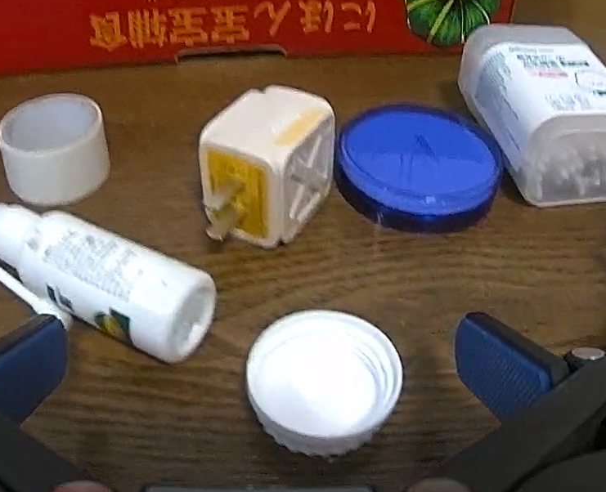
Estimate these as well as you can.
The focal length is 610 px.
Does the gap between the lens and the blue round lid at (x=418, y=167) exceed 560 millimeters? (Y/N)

N

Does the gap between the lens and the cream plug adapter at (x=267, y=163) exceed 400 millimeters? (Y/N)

N

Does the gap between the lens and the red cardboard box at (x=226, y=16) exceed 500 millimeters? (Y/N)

N

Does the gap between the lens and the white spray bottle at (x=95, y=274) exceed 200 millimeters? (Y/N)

N

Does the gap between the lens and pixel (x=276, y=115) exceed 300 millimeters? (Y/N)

N

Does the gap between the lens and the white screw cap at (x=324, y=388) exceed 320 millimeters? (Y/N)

N

